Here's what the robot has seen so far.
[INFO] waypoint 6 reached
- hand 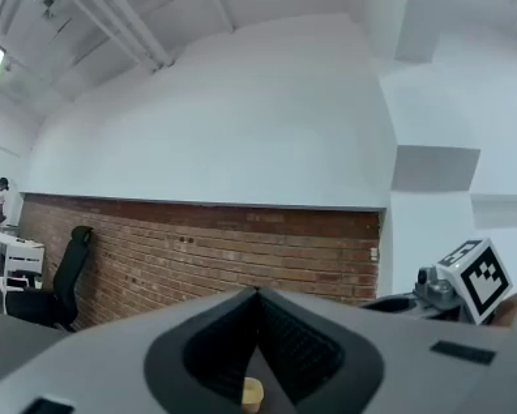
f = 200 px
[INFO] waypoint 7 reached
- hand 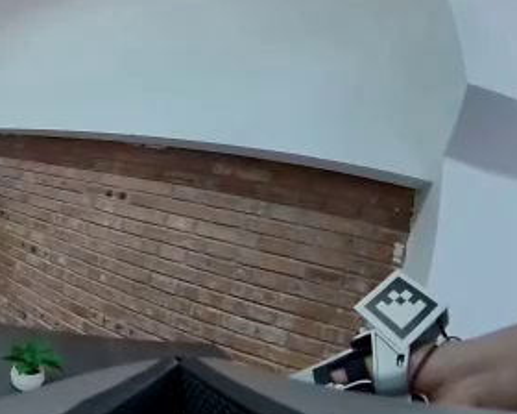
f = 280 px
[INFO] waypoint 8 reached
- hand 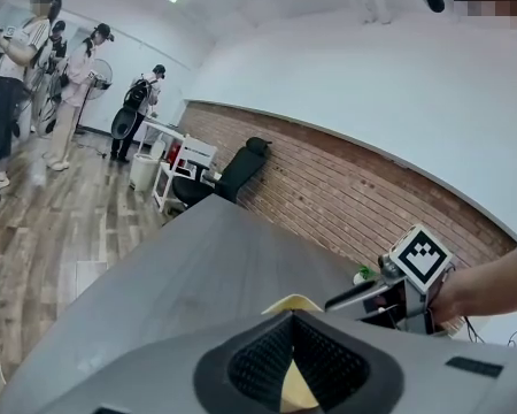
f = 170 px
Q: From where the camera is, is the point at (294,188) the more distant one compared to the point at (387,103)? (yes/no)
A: yes
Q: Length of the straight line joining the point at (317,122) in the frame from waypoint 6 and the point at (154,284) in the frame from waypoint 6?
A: roughly 144.0 centimetres
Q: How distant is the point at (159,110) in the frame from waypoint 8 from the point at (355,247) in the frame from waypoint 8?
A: Close to 464.9 centimetres.
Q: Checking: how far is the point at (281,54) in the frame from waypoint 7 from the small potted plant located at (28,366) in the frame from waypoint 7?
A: It comes to 112.0 centimetres.
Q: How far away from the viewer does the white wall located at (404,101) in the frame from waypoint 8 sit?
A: The white wall located at (404,101) in the frame from waypoint 8 sits about 83.8 centimetres away.
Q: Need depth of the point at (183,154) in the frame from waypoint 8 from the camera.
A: The camera is 168.7 centimetres from the point at (183,154) in the frame from waypoint 8.
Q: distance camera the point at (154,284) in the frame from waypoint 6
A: Depth: 120.1 centimetres.
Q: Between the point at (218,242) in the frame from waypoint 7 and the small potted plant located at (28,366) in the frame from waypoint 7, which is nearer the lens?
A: That would be the small potted plant located at (28,366) in the frame from waypoint 7.
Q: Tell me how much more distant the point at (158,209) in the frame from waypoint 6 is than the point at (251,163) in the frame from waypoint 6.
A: 28.0 centimetres behind.
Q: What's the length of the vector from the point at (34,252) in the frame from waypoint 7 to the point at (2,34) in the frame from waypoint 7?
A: Roughly 161.1 centimetres in a straight line.
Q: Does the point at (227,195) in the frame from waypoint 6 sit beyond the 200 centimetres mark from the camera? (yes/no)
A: no
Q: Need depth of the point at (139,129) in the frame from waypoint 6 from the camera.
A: Around 141.2 centimetres.
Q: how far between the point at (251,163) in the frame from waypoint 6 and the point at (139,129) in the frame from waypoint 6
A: The distance is about 110.6 centimetres.
